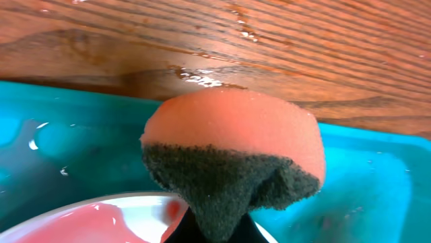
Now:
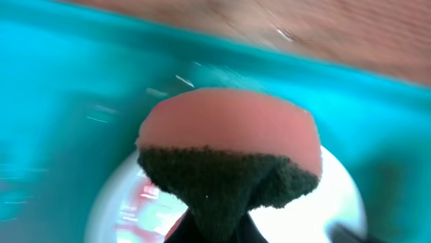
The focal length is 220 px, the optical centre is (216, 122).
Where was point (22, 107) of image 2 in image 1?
out of view
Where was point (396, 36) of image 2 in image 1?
[305, 50]
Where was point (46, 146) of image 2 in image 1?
out of view
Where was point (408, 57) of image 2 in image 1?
[321, 74]
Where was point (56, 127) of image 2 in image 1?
out of view
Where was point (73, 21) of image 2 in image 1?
out of view
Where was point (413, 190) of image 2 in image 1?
[347, 226]
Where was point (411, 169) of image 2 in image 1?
[341, 204]
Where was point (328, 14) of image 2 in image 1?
[216, 26]
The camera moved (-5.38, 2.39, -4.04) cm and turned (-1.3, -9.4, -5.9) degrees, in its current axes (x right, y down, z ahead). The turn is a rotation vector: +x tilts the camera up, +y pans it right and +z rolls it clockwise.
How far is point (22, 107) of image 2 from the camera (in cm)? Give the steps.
Same point in image 1: out of view, so can't triangulate
Depth ≈ 14.5 cm
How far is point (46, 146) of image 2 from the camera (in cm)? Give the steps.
Same point in image 1: out of view, so can't triangulate
Depth ≈ 15.1 cm
